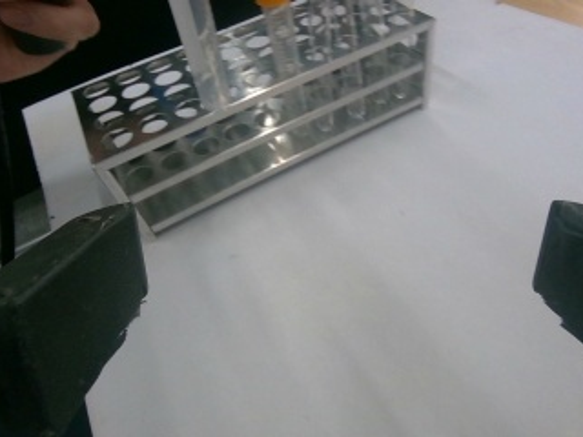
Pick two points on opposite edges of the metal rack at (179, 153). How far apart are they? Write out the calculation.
Physical size ≈ 24.1 cm
Opposite edges: (95, 169), (430, 32)
Size in pixels = √((430 − 95)² + (169 − 32)²) = 362 px
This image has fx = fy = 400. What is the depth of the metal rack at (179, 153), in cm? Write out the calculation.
Depth = focal length × physical size / size in pixels = 400 × 24.1 / 362 = 26.6 cm
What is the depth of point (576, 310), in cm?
7.5
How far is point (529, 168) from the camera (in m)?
0.268
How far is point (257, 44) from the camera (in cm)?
28.6
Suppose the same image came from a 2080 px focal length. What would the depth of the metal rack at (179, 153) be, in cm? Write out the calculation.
Depth = focal length × physical size / size in pixels = 2080 × 24.1 / 362 = 138.5 cm
